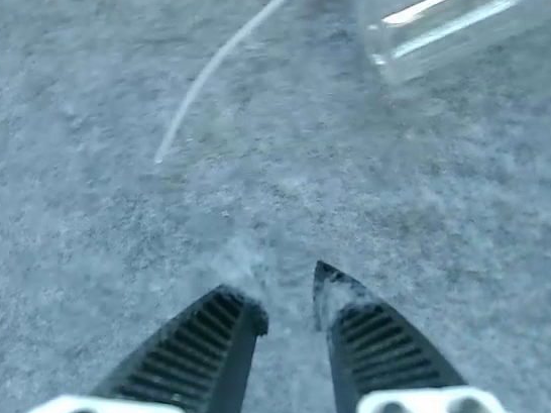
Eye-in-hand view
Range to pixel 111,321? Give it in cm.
Estimated at 17.9 cm.
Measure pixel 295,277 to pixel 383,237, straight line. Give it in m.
0.034 m or so.
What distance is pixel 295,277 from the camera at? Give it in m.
Estimated at 0.163 m.
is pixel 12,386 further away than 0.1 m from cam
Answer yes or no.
yes
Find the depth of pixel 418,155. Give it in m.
It's 0.163 m away.
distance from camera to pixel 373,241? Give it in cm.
Maybe 15.8 cm.
